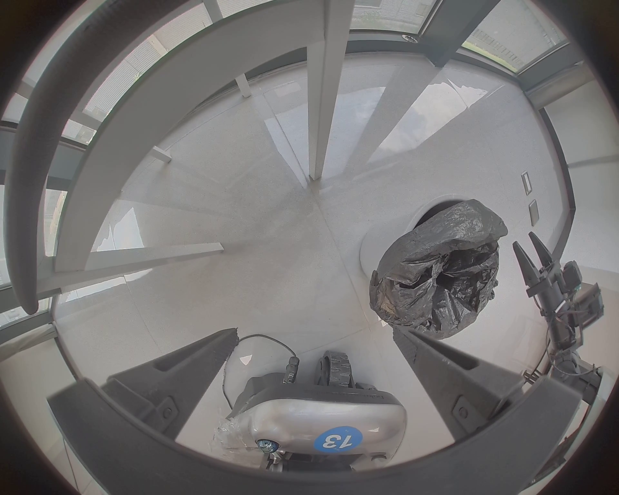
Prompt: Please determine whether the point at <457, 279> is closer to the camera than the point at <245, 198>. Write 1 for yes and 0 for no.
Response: 1

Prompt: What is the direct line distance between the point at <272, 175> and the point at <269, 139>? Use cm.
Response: 11.2 cm

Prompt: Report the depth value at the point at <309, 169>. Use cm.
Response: 38.6 cm

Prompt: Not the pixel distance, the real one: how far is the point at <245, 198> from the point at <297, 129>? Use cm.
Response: 24.8 cm

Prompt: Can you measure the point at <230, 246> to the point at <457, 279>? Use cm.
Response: 53.8 cm

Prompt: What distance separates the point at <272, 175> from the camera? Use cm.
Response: 42.4 cm

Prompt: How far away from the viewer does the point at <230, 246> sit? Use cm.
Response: 43.8 cm

